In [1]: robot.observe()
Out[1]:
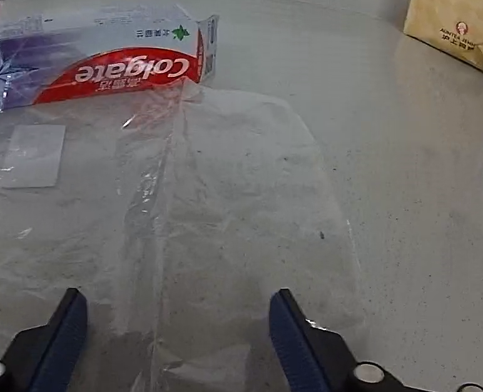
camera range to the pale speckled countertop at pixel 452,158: 11 inches
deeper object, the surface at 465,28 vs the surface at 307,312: The surface at 465,28
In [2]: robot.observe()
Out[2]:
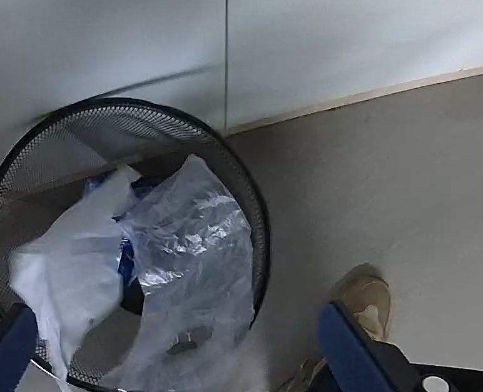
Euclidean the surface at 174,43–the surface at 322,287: 17 inches
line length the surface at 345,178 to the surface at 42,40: 19 inches
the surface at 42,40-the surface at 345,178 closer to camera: The surface at 42,40
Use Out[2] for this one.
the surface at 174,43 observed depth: 13 inches
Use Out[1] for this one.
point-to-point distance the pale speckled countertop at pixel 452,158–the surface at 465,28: 16 inches
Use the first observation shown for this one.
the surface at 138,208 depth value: 6 inches
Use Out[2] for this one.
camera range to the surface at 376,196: 24 inches
